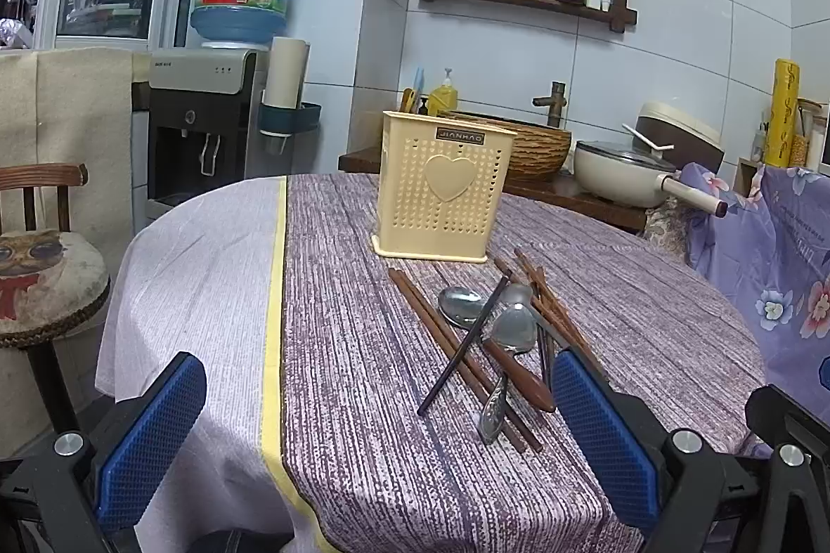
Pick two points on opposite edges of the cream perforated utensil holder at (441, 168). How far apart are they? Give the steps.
Physical size ≈ 13.5 cm
Edge pixels: (379, 182), (499, 198)
Size in the image = √((499 - 379)² + (198 - 182)²) = 121 px
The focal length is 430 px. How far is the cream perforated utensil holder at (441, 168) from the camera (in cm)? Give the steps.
Depth = focal length · physical size / size in the image = 430 · 13.5 / 121 = 48.0 cm
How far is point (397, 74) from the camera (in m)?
1.411
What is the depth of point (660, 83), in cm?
116.2
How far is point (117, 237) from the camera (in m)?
1.002
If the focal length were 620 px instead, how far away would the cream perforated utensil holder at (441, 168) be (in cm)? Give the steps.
Depth = focal length · physical size / size in the image = 620 · 13.5 / 121 = 69.2 cm
